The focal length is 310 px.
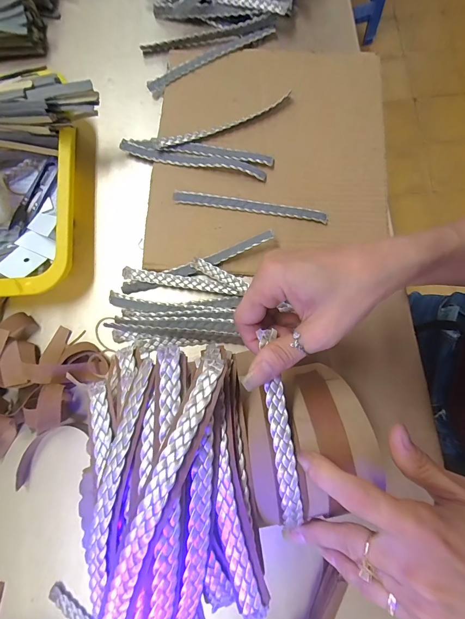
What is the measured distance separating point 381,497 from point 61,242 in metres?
0.34

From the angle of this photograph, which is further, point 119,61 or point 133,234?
point 119,61

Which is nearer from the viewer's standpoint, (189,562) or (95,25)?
(189,562)

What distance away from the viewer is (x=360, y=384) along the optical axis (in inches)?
12.64

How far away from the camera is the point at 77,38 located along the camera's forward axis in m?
0.40

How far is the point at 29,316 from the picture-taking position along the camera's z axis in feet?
1.11

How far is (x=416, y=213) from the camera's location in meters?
1.16

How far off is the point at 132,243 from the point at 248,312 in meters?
0.20

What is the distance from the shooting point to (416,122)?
128.1 centimetres

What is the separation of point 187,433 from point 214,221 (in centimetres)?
23.8

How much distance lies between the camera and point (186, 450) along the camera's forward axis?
177 millimetres

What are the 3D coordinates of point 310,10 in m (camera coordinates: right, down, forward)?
(0.099, -0.382, 0.395)

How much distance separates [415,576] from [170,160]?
1.327 ft

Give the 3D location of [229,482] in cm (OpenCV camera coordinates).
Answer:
(-0.2, 10.7, 19.1)

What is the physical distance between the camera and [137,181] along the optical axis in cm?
36.4

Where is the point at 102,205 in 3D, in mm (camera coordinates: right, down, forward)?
(-152, -122, 362)

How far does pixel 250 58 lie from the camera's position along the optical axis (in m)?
0.38

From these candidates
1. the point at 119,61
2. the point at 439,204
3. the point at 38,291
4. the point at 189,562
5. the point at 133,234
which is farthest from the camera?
the point at 439,204

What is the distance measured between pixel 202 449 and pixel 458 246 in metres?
0.23

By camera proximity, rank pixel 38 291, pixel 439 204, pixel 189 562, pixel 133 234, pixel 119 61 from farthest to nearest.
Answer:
pixel 439 204 → pixel 119 61 → pixel 133 234 → pixel 38 291 → pixel 189 562

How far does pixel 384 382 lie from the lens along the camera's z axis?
31.8 cm

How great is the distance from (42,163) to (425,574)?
1.612 feet

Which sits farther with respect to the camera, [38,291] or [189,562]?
[38,291]
